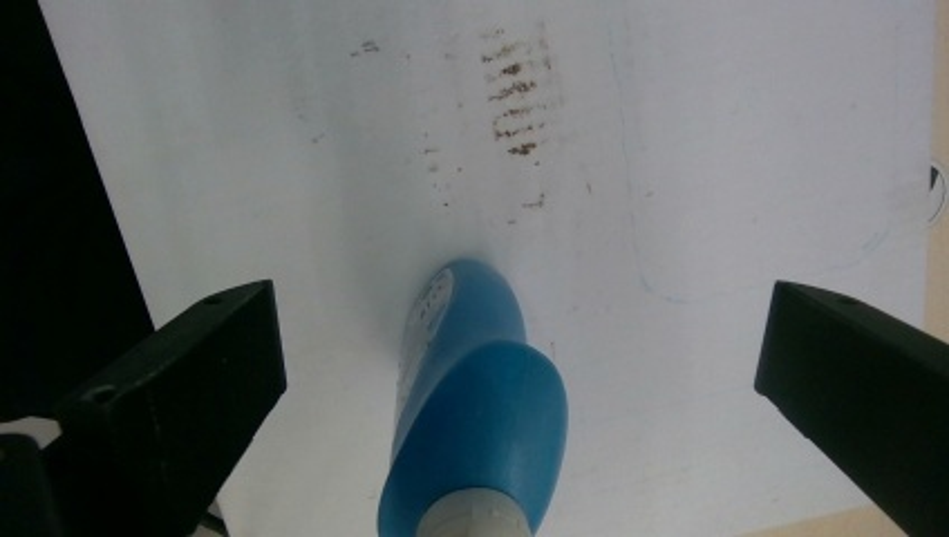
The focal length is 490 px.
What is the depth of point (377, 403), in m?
0.316
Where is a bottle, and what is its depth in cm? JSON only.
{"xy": [480, 441], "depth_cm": 14.3}
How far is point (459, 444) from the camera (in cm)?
14.3
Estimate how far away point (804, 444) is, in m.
0.353
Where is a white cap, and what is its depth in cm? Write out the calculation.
Position in the image: (473, 513)
Endpoints: (426, 512), (520, 512)
Size in the image = 520 - 426 = 94 px
Real size ≈ 2.6 cm
Depth = focal length · real size / size in the image = 490 · 2.6 / 94 = 13.6 cm
